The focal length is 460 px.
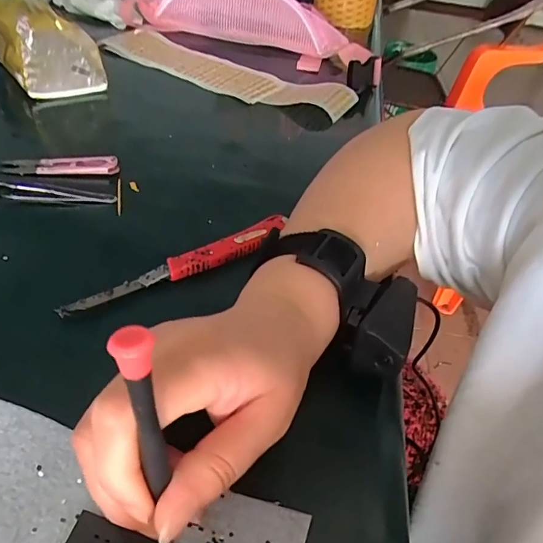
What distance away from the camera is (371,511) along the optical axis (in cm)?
25.4

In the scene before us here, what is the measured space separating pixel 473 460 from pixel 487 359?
63mm

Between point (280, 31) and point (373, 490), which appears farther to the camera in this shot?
point (280, 31)

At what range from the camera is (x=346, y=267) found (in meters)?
0.26

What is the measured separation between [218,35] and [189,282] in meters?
0.54

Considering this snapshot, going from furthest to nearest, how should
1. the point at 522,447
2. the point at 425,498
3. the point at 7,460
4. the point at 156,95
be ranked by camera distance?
1. the point at 156,95
2. the point at 425,498
3. the point at 522,447
4. the point at 7,460

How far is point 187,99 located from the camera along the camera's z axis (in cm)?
55.5

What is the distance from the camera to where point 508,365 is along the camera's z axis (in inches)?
9.81

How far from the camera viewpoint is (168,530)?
150 mm

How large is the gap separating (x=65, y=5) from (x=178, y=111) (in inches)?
15.06

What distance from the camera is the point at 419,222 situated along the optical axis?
1.017ft

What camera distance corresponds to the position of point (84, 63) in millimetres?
510

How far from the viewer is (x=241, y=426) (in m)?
0.18

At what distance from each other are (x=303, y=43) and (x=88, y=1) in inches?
13.33

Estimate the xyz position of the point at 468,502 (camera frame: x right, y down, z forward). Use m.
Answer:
(0.116, 0.136, 0.266)

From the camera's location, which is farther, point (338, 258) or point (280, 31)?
point (280, 31)

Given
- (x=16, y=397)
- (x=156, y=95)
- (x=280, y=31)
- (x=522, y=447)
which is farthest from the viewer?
(x=280, y=31)

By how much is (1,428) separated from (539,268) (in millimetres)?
281

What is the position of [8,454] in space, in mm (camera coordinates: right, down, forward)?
(-128, 89, 209)

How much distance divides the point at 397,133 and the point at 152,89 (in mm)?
347

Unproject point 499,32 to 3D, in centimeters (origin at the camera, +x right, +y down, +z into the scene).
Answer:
(66.1, -68.9, 142.7)

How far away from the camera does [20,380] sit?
1.187 ft
